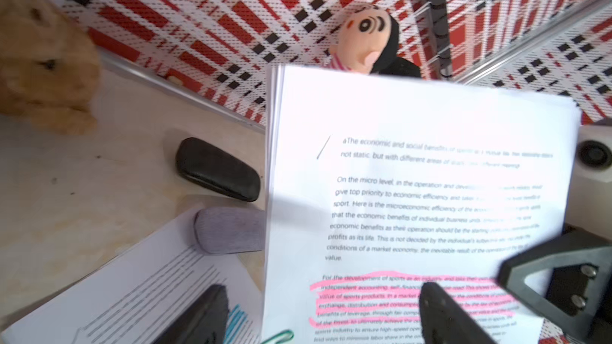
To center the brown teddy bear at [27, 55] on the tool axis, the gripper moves 24.2 cm left and 6.2 cm up.
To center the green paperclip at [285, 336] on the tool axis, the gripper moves 2.1 cm left and 6.0 cm down.
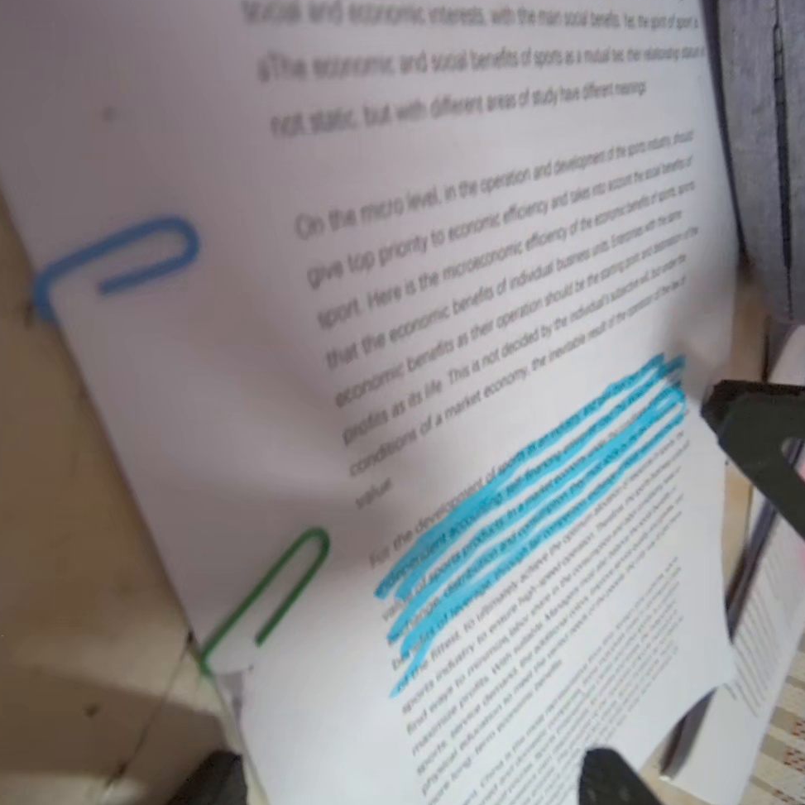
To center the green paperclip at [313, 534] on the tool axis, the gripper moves 1.7 cm left and 3.2 cm up.
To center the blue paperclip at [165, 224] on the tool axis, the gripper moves 3.2 cm left and 8.1 cm up.
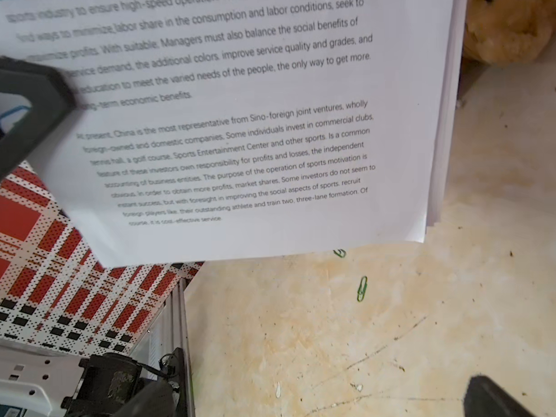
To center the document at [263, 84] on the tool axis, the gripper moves 2.5 cm left and 8.2 cm up.
